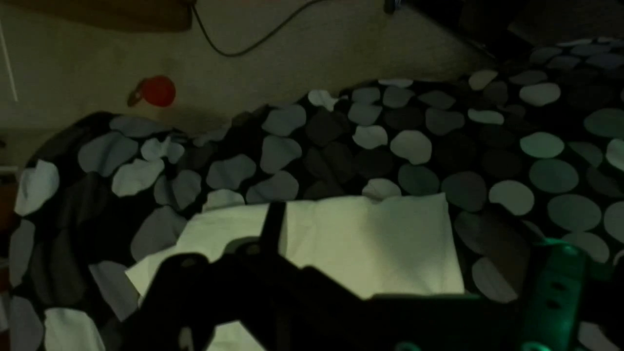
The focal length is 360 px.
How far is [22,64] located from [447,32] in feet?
5.345

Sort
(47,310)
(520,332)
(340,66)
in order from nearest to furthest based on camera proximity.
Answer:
(520,332)
(47,310)
(340,66)

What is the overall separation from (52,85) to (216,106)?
2.641 ft

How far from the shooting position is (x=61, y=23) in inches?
60.08

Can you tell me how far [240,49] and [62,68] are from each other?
88.4 centimetres

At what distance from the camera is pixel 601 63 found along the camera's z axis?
0.449 m

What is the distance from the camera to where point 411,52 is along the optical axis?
1.095m

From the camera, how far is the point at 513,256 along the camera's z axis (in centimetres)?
13.4

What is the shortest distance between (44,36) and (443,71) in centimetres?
161.0

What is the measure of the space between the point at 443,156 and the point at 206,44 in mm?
1147

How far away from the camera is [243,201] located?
50.8 cm

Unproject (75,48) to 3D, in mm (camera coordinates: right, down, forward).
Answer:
(-1019, -550, 1526)

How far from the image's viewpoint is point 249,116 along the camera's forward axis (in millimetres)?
673

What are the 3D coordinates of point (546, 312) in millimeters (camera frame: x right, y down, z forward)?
(53, 31, 82)

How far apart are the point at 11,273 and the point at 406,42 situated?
3.571 feet

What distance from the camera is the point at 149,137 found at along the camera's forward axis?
72.6cm

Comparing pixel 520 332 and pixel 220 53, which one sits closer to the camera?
pixel 520 332

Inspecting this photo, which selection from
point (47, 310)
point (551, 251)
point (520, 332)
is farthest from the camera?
point (47, 310)

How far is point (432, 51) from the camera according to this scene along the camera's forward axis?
1075mm

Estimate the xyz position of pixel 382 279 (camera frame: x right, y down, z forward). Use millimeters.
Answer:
(78, 116, 405)

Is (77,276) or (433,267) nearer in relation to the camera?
(433,267)

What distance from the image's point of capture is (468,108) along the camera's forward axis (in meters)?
0.477

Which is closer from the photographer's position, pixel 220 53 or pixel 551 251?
pixel 551 251
